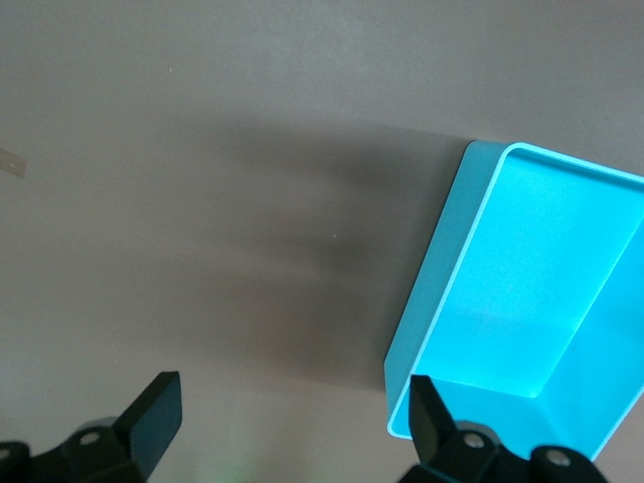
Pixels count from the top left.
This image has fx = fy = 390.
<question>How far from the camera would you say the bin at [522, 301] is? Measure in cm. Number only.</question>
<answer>46.8</answer>
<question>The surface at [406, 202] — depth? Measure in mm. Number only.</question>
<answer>426</answer>
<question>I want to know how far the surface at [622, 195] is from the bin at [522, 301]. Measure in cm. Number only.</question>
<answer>15.6</answer>
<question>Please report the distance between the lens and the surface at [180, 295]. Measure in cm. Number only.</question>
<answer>46.6</answer>
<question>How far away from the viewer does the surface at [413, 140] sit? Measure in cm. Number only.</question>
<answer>40.1</answer>
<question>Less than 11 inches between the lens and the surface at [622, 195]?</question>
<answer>No</answer>
